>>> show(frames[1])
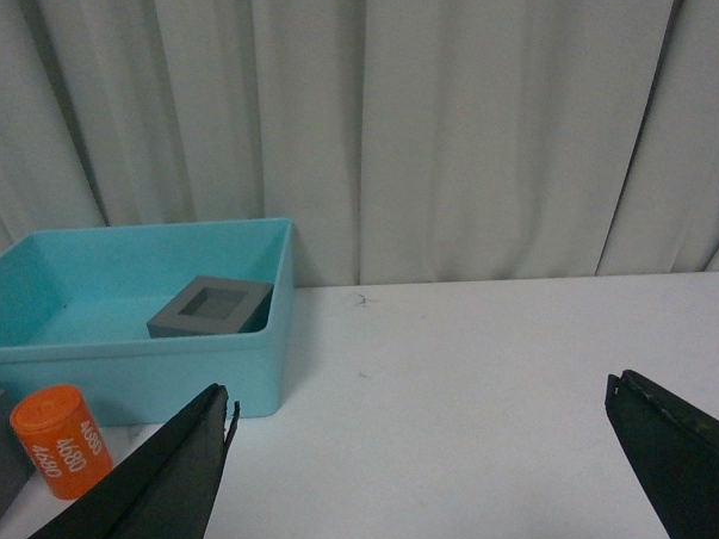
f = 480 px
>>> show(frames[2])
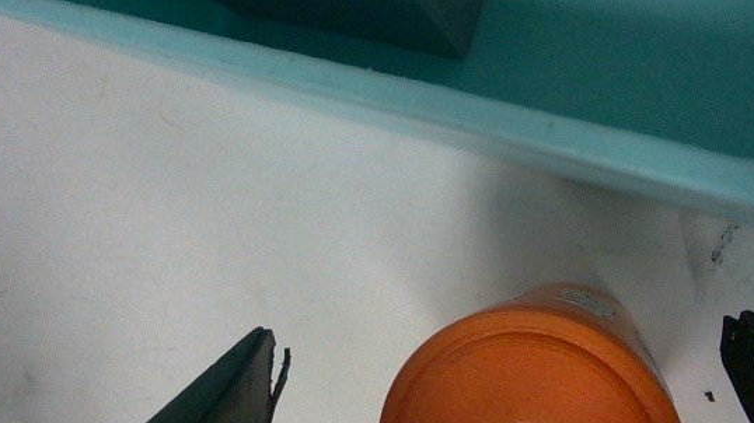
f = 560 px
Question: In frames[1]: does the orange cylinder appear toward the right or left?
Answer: left

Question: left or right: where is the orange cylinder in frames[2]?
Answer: right

